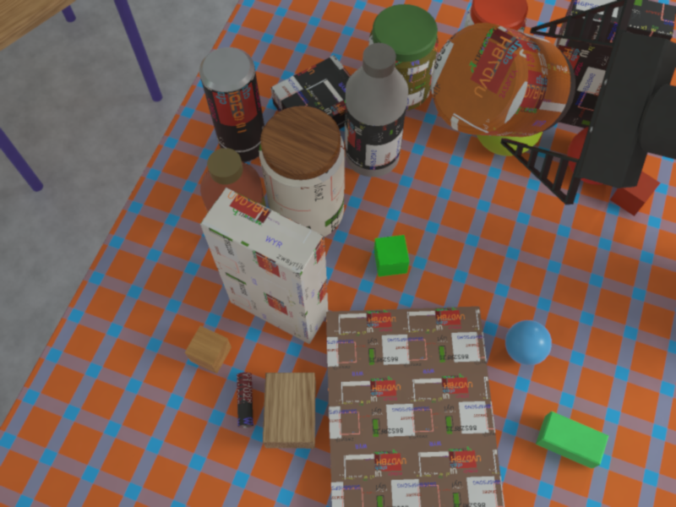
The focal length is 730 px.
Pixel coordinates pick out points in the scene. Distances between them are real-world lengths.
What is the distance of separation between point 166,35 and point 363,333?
1.543 meters

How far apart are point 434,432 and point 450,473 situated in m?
0.038

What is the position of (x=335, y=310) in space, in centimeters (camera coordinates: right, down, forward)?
(-0.2, 5.7, 73.0)

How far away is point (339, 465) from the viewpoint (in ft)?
2.125

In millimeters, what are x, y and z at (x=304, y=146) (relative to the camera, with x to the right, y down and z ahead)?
(-30, -95, 648)

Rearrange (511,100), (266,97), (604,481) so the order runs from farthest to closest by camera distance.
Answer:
(266,97) > (604,481) > (511,100)

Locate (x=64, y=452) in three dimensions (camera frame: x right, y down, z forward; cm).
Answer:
(-25.4, 18.5, 67.3)

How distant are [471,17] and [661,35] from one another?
18.0 cm

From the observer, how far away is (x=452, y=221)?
77.1 centimetres

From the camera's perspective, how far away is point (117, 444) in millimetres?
676

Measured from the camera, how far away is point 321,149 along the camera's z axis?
2.120 feet

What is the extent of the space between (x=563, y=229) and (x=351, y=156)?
237 millimetres

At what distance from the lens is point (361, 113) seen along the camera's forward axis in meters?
0.694

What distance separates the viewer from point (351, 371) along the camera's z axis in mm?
683

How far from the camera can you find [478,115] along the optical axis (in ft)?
1.765

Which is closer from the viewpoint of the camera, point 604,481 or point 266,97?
point 604,481

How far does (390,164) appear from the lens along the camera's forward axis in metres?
0.782

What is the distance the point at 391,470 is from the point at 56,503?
0.997ft

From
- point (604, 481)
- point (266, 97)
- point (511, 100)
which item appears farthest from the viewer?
point (266, 97)

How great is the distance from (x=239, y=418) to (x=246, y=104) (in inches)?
11.88

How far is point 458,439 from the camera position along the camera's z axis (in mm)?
657

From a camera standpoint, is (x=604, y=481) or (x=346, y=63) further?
(x=346, y=63)
